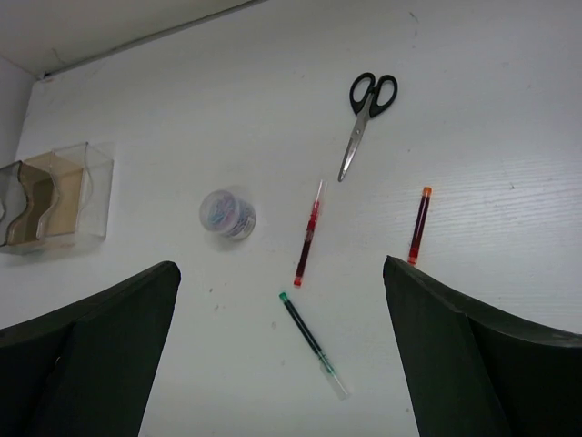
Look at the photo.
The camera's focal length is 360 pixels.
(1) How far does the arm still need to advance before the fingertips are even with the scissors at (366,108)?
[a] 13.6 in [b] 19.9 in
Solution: a
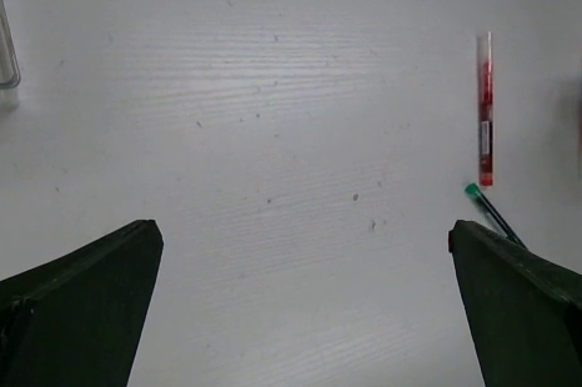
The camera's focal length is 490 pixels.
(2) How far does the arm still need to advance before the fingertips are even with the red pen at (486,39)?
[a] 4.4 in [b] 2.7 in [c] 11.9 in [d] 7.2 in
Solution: c
